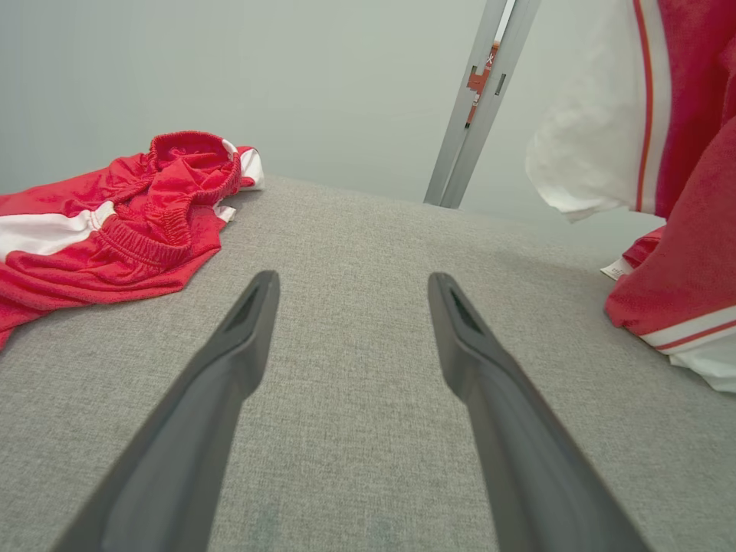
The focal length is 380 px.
From the camera's point of view, is pixel (381, 97) or pixel (545, 358) farther away? Use a full sentence.
Measured from the camera, the farther of pixel (545, 358) and pixel (381, 97) is pixel (381, 97).

Estimate the distance between the camera and pixel (162, 37). Use a full sentence.
The camera sees pixel (162, 37) at a depth of 58.9 cm.

In this picture, how far from the camera is pixel (471, 273)? Use a full sentence.
The range from the camera to pixel (471, 273) is 32.7 cm.

Range to pixel (579, 295)? Use a full sentence.
Pixel (579, 295) lies at roughly 33.7 cm from the camera.

Which lies at the greater depth: pixel (447, 120) or pixel (715, 426)? Use a full sentence.
Of pixel (447, 120) and pixel (715, 426), the one farther from the camera is pixel (447, 120).

Find the distance between pixel (545, 358) and pixel (381, 97). Use a full sentence.
The 3D distance between pixel (545, 358) and pixel (381, 97) comes to 54.8 cm.

What's the length of the vector from pixel (579, 295) to pixel (715, 426)? Use a full sentence.
Measured point to point, pixel (579, 295) and pixel (715, 426) are 12.7 cm apart.

